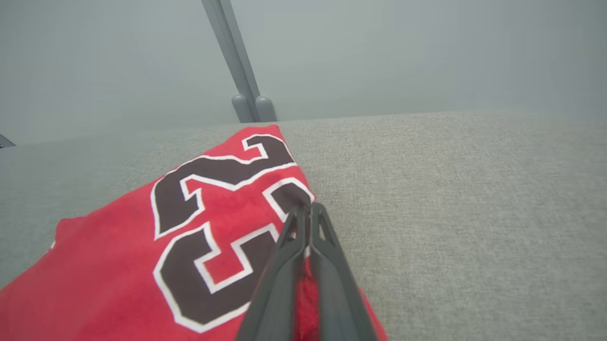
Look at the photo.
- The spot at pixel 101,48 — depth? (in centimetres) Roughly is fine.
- 53 centimetres.
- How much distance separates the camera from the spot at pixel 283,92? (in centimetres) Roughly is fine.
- 55 centimetres.
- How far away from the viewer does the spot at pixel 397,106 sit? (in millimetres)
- 534 millimetres.
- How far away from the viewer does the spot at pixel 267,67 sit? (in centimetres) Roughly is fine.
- 51 centimetres.
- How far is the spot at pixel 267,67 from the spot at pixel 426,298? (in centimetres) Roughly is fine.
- 53 centimetres.
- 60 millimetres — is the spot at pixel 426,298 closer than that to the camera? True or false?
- False.
